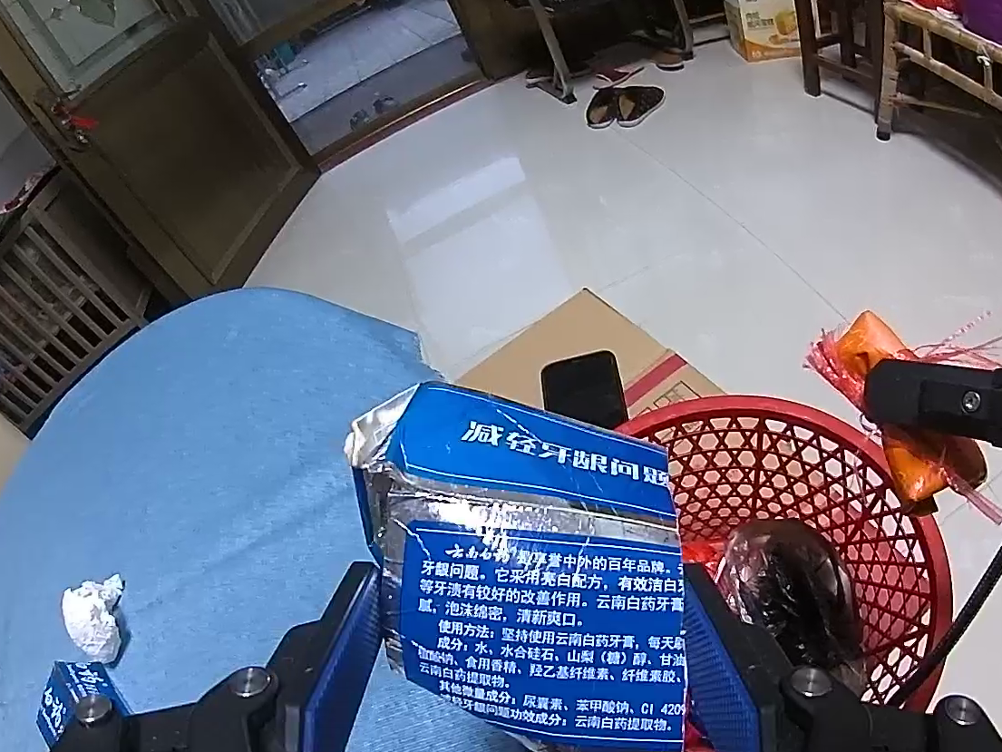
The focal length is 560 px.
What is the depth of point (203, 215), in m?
1.778
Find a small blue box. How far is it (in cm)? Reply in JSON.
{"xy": [72, 681], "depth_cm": 27.4}
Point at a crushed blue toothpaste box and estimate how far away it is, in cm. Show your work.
Pixel: (520, 534)
Edge pixels: (383, 577), (683, 571)
Span in the image = √((683 − 383)² + (577 − 571)²) = 300 px
Physical span ≈ 6.2 cm
Depth = focal length × physical span ÷ span in the image = 560 × 6.2 ÷ 300 = 11.6 cm
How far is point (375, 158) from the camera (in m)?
2.248
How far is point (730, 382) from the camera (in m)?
1.035
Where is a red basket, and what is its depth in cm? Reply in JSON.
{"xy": [742, 456], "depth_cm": 36.5}
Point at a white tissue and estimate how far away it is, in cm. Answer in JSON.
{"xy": [87, 608], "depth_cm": 30.0}
